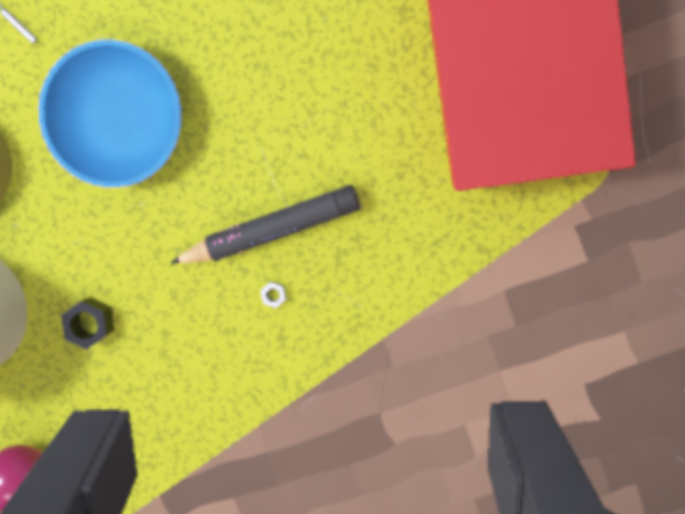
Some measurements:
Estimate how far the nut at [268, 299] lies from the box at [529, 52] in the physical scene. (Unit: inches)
Roughly 8.0 inches.

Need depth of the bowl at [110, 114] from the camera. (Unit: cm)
Roughly 43.1 centimetres.

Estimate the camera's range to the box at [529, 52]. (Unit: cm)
Roughly 35.3 centimetres.

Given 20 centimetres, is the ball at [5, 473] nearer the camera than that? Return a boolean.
False

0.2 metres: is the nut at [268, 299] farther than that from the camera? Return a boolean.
True

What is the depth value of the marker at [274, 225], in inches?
Roughly 16.5 inches.

